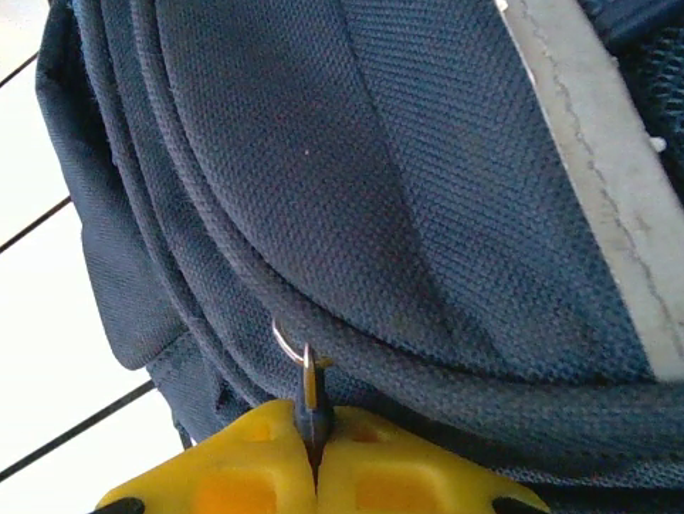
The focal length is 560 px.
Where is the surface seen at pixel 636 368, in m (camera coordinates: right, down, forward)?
(0.035, 0.013, 0.070)

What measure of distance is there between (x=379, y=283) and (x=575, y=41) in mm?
46

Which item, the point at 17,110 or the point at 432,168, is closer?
the point at 432,168

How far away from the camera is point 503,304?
0.255 ft

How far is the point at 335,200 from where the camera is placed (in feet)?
0.279

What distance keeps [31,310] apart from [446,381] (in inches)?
8.80

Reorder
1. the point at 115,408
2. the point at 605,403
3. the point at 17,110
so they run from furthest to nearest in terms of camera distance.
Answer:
the point at 17,110, the point at 115,408, the point at 605,403

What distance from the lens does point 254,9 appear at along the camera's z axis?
9.8cm

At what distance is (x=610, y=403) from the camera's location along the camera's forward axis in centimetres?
6.8

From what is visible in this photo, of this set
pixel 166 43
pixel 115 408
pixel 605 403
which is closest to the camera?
pixel 605 403

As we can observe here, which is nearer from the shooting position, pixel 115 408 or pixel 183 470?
pixel 183 470

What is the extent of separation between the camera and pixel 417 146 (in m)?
0.088

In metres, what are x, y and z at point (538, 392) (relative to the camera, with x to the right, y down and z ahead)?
(0.024, 0.017, 0.071)

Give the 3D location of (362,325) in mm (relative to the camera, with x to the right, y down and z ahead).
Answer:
(3, 10, 79)

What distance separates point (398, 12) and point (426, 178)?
30 mm

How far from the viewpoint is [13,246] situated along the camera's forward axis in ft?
0.835

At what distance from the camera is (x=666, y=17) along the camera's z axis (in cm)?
8.4

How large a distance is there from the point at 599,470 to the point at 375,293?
0.037 metres

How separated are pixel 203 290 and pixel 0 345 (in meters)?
0.188

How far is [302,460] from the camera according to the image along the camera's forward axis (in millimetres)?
73

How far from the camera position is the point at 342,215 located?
8.4 centimetres

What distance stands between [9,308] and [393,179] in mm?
227

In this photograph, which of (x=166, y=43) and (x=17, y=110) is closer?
(x=166, y=43)
